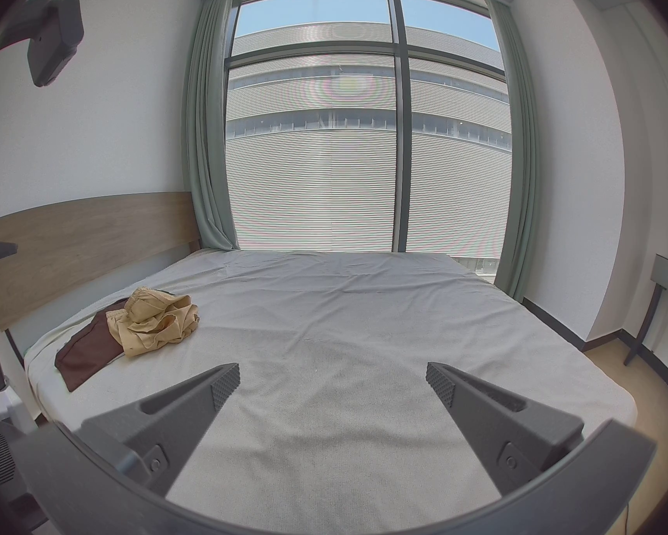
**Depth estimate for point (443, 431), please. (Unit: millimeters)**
260 millimeters

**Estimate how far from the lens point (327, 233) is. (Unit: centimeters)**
155.3 centimeters

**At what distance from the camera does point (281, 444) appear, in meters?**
0.261 meters

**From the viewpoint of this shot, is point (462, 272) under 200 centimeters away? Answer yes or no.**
yes

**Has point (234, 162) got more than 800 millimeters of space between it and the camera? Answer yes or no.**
yes

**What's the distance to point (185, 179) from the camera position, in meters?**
1.295 meters

